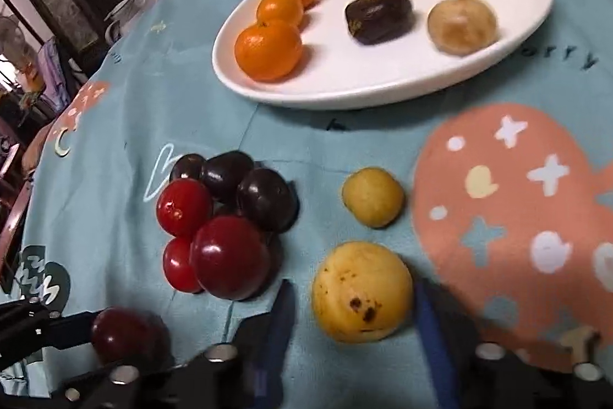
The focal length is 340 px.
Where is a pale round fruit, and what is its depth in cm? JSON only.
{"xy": [362, 286], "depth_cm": 10.7}
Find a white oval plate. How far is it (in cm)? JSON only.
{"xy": [340, 72], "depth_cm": 20.2}
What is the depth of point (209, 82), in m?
0.26
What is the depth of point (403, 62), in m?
0.19
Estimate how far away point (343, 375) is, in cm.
12.2
